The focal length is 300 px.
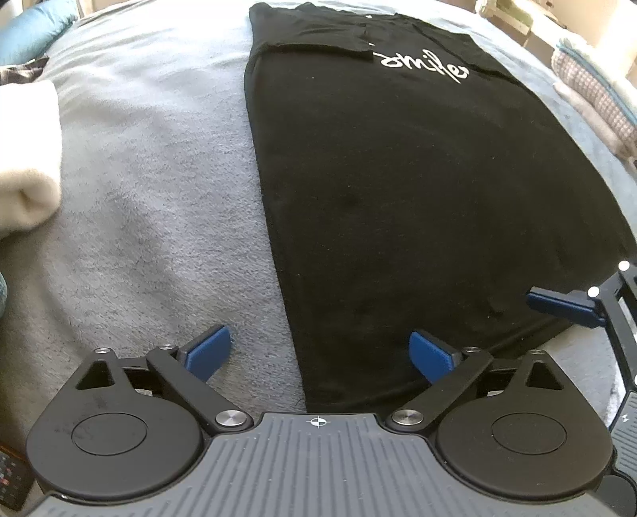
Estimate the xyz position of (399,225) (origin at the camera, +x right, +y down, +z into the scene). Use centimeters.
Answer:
(5.0, -2.2, 18.1)

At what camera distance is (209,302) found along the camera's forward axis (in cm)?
14.8

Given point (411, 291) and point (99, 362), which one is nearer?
point (99, 362)

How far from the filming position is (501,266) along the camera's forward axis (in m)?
0.179

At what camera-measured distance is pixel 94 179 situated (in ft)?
0.559

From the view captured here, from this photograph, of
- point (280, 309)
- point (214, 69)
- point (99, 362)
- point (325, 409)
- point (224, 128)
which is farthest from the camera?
point (214, 69)

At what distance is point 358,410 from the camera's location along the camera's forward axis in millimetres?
132

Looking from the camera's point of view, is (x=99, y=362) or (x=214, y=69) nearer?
(x=99, y=362)

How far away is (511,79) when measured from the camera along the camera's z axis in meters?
0.352

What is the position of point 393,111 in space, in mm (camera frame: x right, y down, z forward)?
(67, -133, 237)

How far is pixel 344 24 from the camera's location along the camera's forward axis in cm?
34.6

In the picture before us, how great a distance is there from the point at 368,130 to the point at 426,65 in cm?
20.2

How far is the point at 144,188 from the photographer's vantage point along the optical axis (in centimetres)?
17.0

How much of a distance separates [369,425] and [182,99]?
0.276 m

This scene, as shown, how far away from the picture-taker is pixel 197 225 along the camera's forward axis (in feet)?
0.548

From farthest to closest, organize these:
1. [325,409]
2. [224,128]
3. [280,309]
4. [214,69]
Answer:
[214,69] > [224,128] > [280,309] > [325,409]

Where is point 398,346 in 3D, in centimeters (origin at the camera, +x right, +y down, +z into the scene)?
(4.1, 4.5, 14.8)

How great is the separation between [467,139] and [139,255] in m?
0.282

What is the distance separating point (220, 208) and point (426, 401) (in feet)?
0.504

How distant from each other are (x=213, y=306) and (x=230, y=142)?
0.121m

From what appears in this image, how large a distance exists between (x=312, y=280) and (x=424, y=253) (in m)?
0.071

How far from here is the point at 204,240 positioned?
16.3 cm

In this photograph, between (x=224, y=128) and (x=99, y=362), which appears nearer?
(x=99, y=362)
